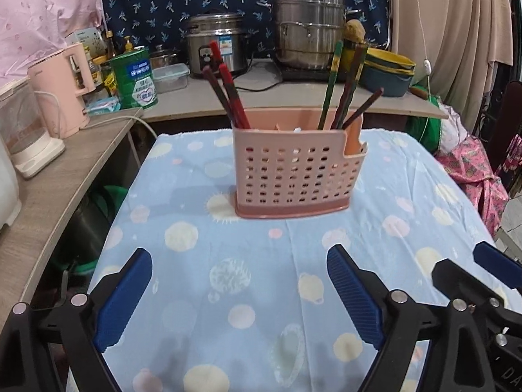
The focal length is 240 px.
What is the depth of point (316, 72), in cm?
77.2
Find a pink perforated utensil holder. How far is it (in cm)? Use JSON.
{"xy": [305, 172], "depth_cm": 30.4}
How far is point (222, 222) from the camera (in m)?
0.35
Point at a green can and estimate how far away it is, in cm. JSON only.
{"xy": [131, 68], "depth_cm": 60.2}
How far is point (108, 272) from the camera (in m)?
0.28
